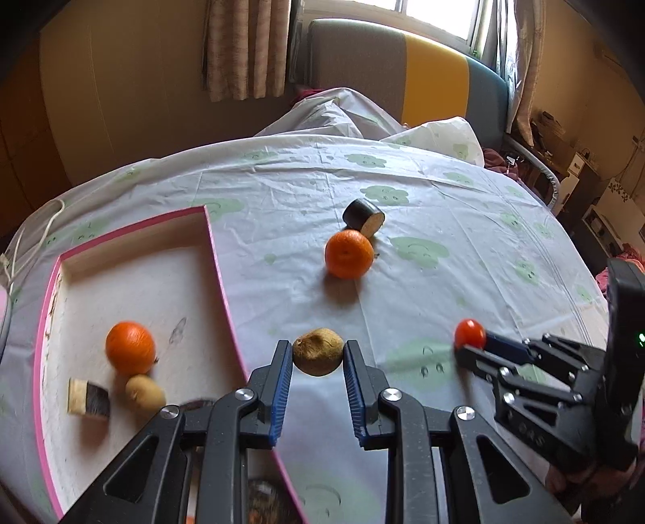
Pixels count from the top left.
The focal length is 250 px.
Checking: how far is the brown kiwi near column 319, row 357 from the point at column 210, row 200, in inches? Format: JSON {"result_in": 9.2}
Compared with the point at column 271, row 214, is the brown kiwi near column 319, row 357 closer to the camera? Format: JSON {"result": true}
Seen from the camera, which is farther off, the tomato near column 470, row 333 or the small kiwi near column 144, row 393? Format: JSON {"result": "tomato"}
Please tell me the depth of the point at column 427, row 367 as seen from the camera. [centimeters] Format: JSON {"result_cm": 16.8}
